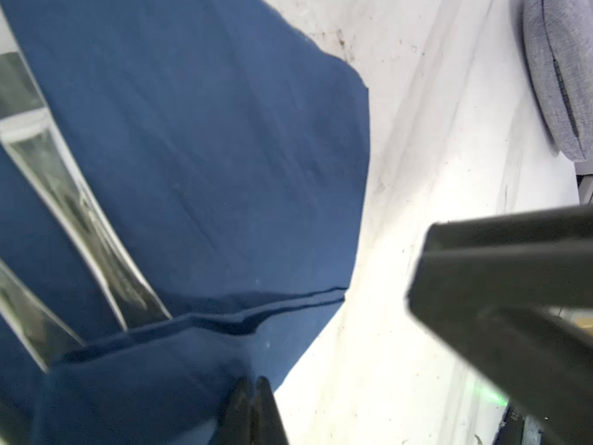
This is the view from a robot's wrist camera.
horizontal and vertical TCP correction for the spoon located at (22, 306) (centimeters): 5 left, 4 up
